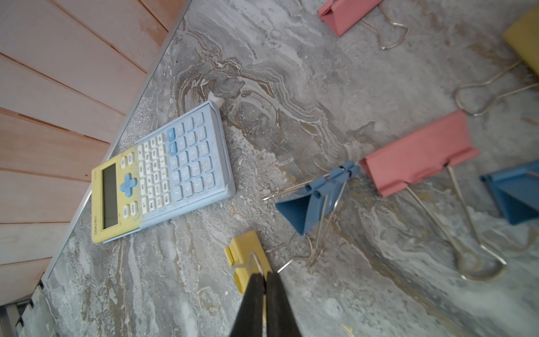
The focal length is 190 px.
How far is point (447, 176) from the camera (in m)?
0.11
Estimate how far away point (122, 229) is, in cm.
17.2
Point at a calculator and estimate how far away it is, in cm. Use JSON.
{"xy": [169, 176], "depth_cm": 16.1}
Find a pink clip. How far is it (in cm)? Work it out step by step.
Position in the image: (414, 158)
Endpoints: (410, 134), (430, 176)
Size in the image = sqrt((430 - 410)^2 + (176 - 134)^2) = 47 px
True size ≈ 2.5 cm
Depth = focal length * true size / size in the image = 190 * 2.5 / 47 = 10.1 cm
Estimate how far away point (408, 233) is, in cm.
10.8
